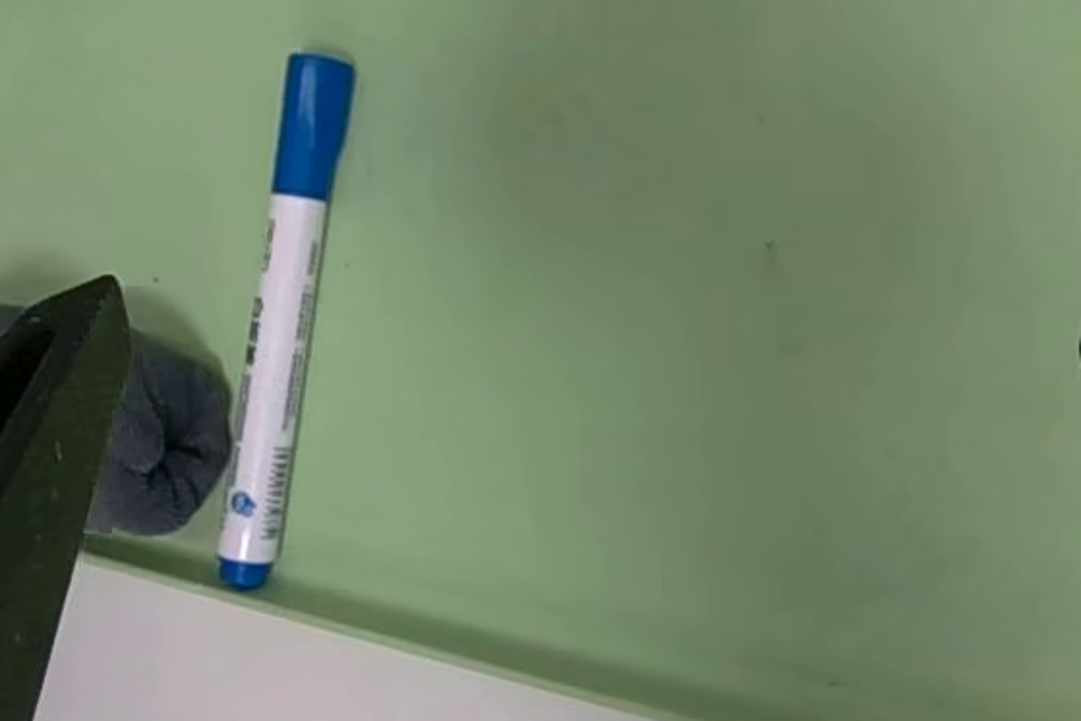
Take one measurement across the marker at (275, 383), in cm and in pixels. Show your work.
Real size ≈ 14.7 cm
Endpoints: (245, 590), (323, 55)
Apparent size = √((323 - 245)² + (590 - 55)²) = 541 px
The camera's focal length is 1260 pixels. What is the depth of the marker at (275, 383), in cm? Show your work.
Distance from the camera = focal length · real size / apparent size = 1260 · 14.7 / 541 = 34.2 cm
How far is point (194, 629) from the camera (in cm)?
36.1
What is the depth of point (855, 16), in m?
0.298
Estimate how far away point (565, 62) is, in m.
0.325
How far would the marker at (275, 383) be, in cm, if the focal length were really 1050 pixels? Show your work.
Distance from the camera = focal length · real size / apparent size = 1050 · 14.7 / 541 = 28.5 cm
